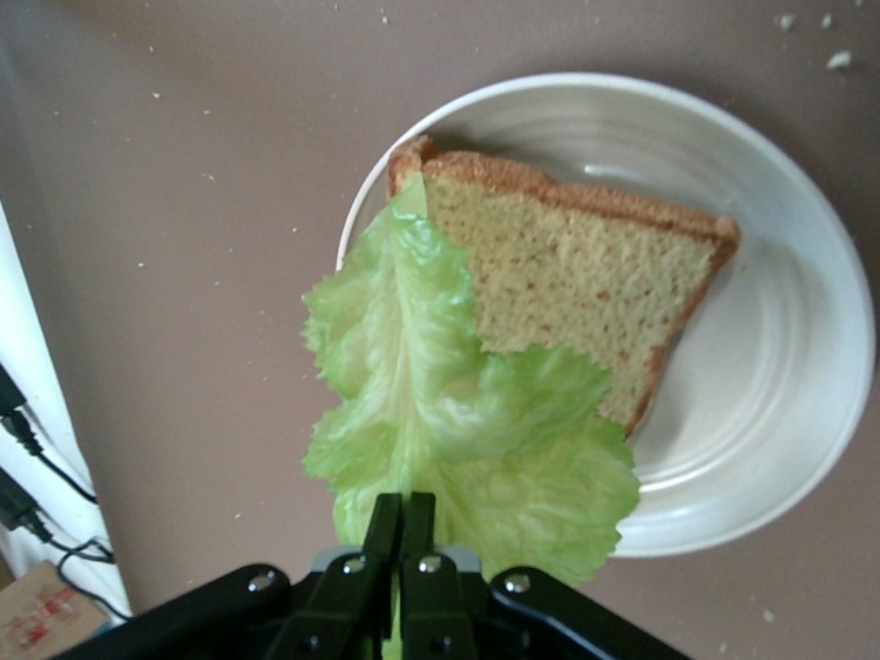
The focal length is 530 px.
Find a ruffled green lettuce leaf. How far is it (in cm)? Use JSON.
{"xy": [454, 413], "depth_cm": 15.4}
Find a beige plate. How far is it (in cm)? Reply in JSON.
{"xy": [811, 344], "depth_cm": 17.0}
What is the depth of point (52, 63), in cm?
29.2
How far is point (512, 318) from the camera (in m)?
0.20
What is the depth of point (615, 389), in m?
0.20
